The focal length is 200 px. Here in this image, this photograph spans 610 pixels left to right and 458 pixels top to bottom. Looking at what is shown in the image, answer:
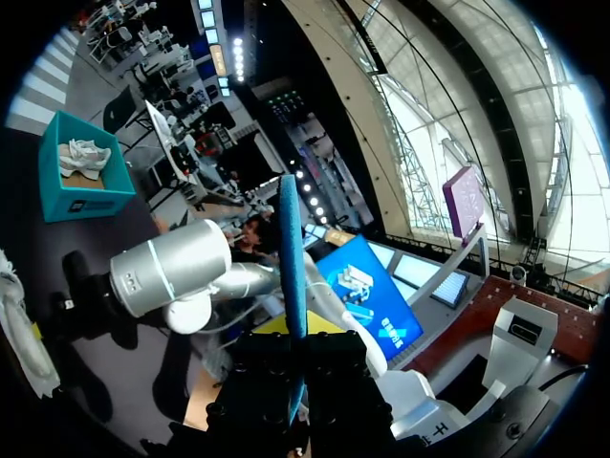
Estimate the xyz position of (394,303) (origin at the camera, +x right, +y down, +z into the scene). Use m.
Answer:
(0.711, 0.587, 1.417)

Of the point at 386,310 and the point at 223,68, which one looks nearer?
the point at 386,310

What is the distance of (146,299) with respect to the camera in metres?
0.196

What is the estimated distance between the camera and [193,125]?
195.31 inches

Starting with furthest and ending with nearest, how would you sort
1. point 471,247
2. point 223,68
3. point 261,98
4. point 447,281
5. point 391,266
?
point 261,98, point 223,68, point 391,266, point 447,281, point 471,247

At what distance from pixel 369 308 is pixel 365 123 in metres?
5.484

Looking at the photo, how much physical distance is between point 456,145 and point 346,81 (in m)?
3.556

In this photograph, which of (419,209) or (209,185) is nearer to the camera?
(209,185)

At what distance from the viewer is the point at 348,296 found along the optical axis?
1.456 metres

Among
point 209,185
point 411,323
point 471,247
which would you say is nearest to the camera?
point 411,323

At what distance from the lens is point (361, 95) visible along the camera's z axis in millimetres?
4913

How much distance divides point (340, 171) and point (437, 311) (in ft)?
17.371

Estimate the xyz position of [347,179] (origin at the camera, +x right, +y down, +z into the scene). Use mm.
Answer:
(1407, -1648, 6465)

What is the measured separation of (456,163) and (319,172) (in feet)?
13.903

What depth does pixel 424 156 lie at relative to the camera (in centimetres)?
476.8

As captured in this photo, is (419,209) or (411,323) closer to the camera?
(411,323)

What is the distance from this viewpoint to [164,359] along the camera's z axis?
1.337 feet

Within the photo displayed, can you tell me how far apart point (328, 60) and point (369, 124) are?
7.823 ft

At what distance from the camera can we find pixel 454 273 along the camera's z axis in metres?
2.358

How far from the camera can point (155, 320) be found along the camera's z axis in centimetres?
48.5

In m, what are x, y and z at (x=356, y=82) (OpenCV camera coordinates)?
(1.534, -4.389, 4.763)

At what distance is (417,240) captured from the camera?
4982 mm

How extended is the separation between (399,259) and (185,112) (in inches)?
265.29
